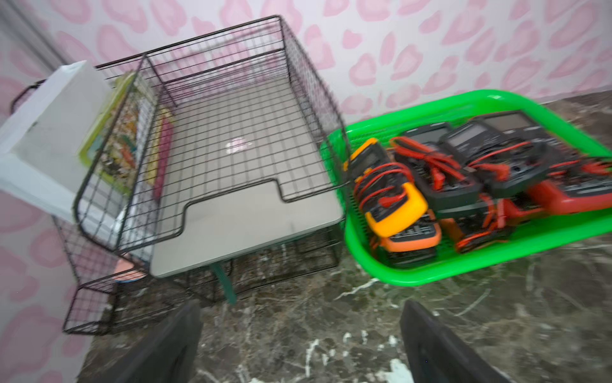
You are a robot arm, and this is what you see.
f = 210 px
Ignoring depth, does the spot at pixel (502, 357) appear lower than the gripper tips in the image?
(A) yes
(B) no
(A) yes
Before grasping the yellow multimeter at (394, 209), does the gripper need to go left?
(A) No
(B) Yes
(A) No
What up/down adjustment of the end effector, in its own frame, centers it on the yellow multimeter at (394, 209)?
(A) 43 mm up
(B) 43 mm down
(B) 43 mm down
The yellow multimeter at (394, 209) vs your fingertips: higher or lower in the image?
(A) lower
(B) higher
(B) higher
